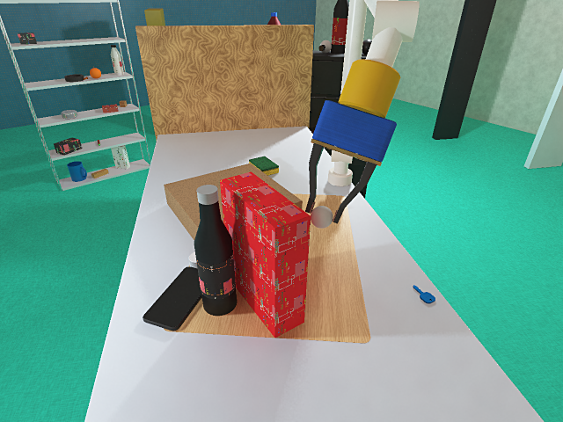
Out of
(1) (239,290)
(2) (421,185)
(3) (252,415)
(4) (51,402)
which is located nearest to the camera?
(3) (252,415)

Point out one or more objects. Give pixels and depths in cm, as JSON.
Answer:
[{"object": "phone", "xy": [176, 301], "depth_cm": 63.3}, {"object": "ball", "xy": [321, 216], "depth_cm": 54.3}, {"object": "box", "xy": [267, 250], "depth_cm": 50.1}, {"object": "sponge", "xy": [265, 165], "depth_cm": 108.5}]

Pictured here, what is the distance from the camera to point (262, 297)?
0.57 metres

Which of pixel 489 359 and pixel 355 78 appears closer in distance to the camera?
pixel 355 78

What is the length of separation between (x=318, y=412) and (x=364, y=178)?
0.33 m

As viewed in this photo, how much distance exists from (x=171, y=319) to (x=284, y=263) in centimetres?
23.5

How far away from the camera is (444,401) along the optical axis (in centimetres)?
49.2

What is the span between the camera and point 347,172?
102.3 cm

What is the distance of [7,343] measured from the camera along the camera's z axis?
51.73 inches

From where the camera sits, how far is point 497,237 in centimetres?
190.4

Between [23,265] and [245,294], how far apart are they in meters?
1.56

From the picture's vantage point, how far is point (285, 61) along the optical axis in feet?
4.36

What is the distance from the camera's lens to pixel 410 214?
82.62 inches

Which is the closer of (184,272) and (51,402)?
(184,272)

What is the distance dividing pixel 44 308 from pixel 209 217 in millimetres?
1327

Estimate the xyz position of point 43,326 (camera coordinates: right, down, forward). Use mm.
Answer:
(-918, 446, 1380)

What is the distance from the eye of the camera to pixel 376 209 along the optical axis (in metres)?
2.14

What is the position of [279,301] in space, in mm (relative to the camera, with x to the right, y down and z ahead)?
(-3, 137, 540)
